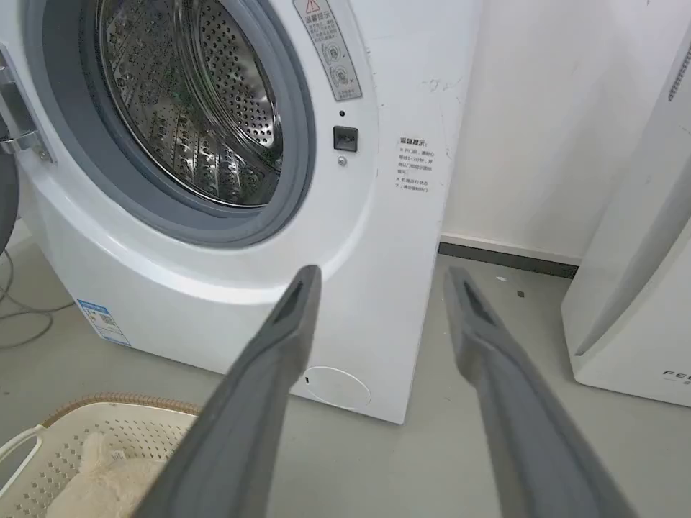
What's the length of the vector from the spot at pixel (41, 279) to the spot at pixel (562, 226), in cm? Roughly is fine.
129cm
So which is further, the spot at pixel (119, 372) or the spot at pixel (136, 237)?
The spot at pixel (119, 372)
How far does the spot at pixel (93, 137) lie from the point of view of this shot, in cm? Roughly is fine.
47cm
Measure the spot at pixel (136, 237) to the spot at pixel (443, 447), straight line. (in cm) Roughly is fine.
57cm
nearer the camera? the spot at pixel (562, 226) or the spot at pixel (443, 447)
The spot at pixel (443, 447)
